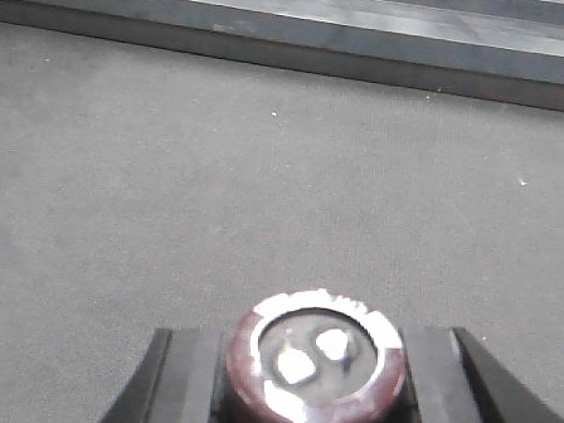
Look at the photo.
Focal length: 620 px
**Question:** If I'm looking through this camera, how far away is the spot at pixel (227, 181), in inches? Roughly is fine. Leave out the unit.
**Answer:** 26

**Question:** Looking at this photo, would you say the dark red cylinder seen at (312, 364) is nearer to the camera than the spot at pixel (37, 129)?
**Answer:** Yes

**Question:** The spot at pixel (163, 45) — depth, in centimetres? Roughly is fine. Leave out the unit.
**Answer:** 88

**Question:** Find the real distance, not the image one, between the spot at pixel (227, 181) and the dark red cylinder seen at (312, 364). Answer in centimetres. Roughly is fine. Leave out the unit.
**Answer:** 58

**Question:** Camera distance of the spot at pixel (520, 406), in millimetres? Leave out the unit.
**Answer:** 88

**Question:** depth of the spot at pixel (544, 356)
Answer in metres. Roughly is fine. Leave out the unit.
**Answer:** 0.53

